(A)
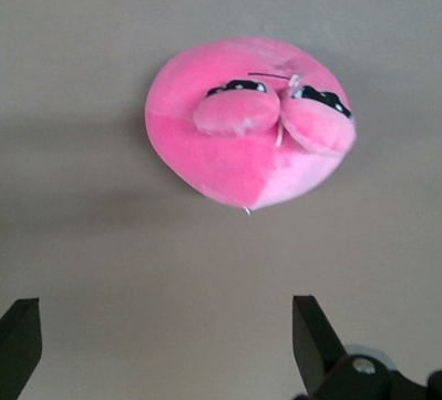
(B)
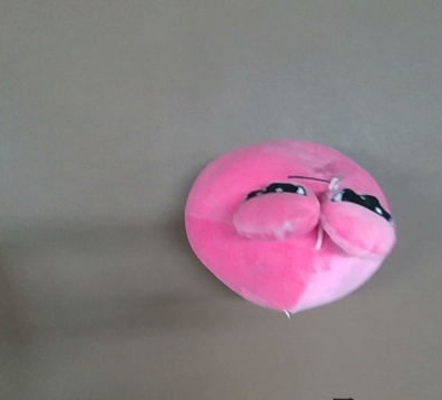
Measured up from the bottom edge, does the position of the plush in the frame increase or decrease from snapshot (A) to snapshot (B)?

decrease

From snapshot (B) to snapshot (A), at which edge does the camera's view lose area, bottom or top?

top

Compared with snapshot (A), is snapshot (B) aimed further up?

yes

